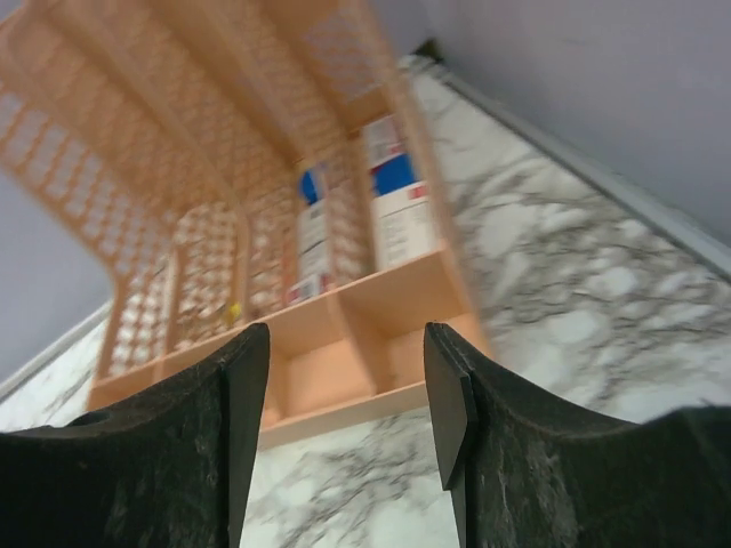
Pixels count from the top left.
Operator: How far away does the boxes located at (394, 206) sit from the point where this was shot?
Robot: 38.9 cm
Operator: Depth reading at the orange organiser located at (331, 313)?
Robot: 30.4 cm
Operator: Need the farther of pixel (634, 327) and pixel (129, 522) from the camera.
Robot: pixel (634, 327)
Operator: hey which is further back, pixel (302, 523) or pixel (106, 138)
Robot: pixel (106, 138)
